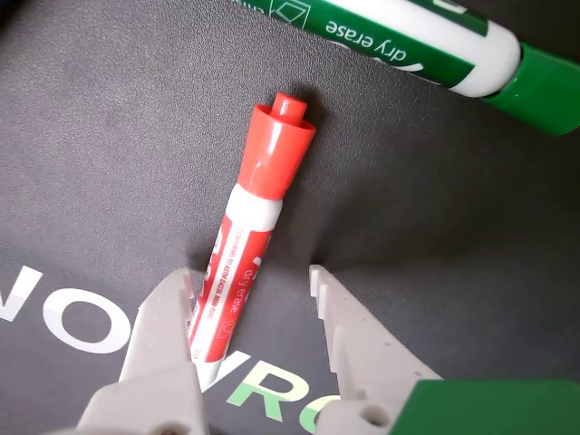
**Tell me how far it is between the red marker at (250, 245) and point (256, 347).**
7.3 cm

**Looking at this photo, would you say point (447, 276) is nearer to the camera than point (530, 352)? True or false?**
true

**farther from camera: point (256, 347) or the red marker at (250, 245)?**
point (256, 347)

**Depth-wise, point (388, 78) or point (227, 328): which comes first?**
point (388, 78)

